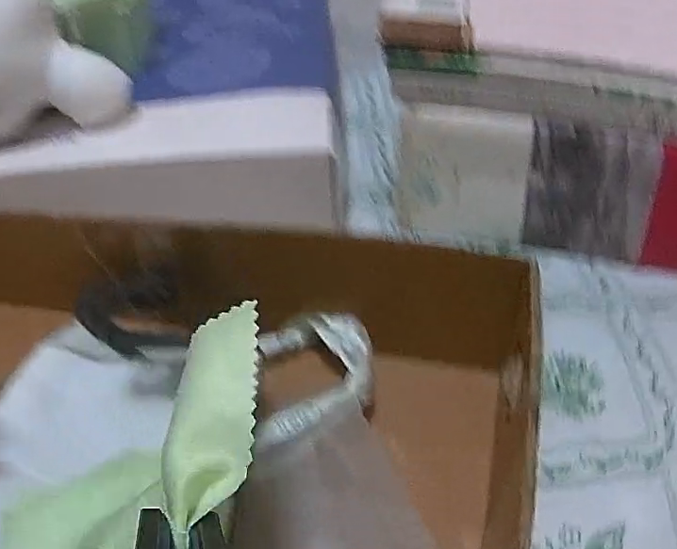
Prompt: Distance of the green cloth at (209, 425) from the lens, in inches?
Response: 5.5 inches

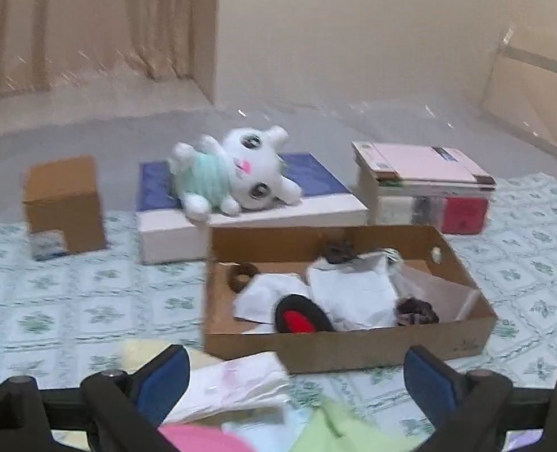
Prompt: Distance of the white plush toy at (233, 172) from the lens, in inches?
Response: 23.7 inches

